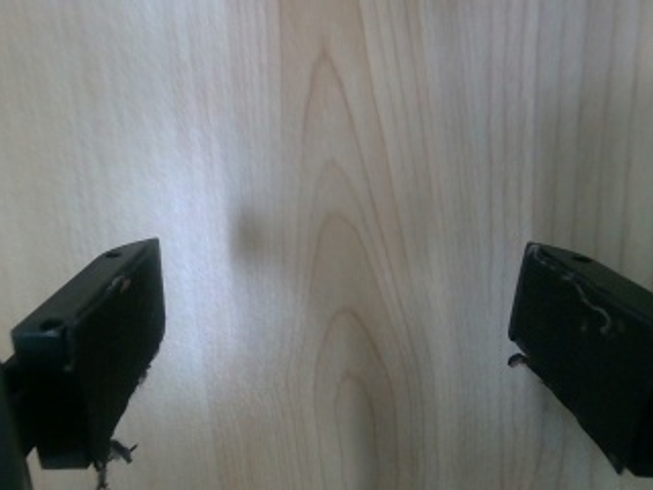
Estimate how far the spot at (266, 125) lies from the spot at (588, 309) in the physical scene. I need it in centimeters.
approximately 9.5 centimeters
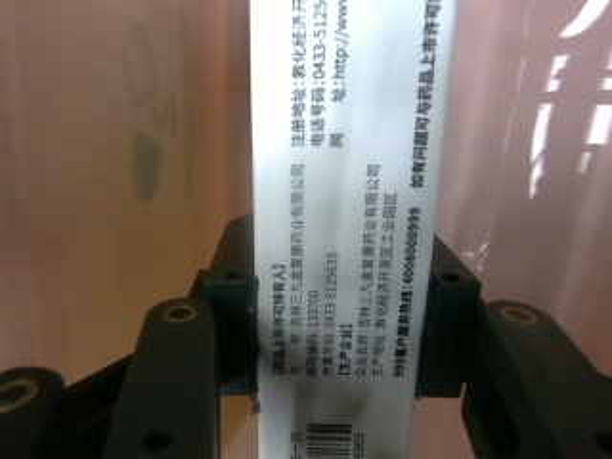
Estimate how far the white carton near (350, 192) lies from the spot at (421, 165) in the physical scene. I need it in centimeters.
approximately 1.2 centimeters
